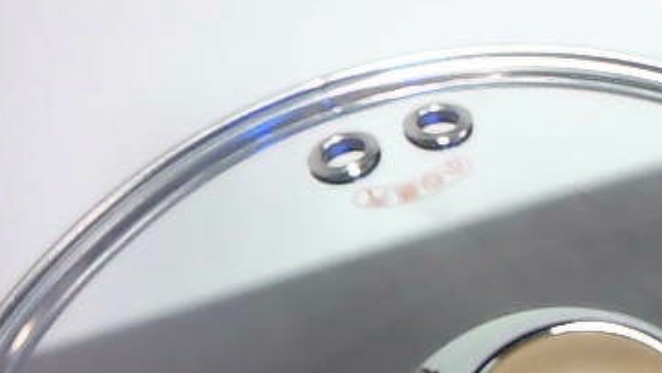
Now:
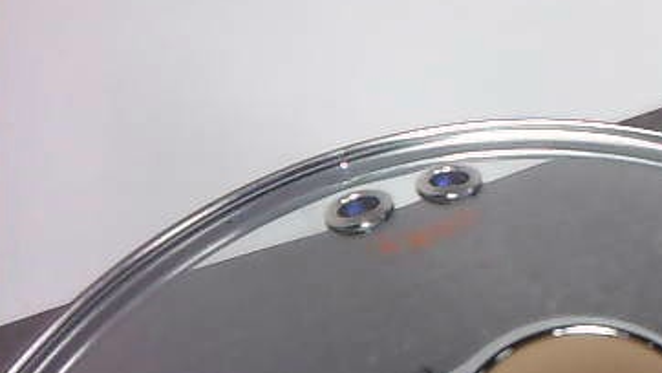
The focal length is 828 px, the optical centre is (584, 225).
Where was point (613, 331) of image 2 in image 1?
moved
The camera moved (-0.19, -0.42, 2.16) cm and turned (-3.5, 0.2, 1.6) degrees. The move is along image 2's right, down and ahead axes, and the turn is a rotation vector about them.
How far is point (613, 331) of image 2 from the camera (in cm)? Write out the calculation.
In image 1: it moved, so can't triangulate
Depth: about 12.2 cm
